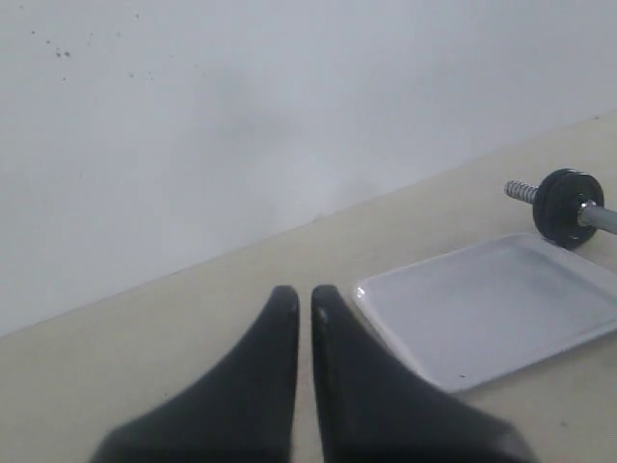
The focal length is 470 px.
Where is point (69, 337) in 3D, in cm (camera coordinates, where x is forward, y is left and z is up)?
(56.4, 27.8, -14.9)

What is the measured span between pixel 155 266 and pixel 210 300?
0.396 ft

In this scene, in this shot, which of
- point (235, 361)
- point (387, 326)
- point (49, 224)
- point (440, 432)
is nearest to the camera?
point (440, 432)

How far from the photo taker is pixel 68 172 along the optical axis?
56.3 centimetres

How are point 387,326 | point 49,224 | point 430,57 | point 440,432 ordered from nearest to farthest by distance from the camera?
point 440,432 → point 387,326 → point 49,224 → point 430,57

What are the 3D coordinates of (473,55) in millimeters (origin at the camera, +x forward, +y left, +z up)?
(773, -270, 250)

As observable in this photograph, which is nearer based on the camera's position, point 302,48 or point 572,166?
point 302,48

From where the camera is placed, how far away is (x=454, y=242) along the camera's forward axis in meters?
0.643

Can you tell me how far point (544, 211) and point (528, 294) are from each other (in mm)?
93

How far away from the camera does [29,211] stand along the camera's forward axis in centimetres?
55.4

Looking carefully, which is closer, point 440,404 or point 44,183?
point 440,404

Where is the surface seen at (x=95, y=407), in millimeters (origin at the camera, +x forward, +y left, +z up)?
(454, 199, -187)

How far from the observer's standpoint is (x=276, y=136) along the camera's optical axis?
0.676 meters

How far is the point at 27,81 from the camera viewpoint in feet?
1.681

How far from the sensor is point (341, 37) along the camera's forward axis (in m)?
0.660

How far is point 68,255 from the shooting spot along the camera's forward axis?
0.598 m

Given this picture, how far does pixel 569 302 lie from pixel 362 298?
0.214 metres

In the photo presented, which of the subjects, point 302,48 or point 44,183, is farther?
point 302,48

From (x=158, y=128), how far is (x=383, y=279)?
0.336 metres

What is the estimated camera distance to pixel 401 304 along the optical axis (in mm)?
533

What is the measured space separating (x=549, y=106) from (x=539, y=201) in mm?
450

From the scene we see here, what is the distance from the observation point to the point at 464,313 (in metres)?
0.505

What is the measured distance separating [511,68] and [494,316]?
50.6 centimetres
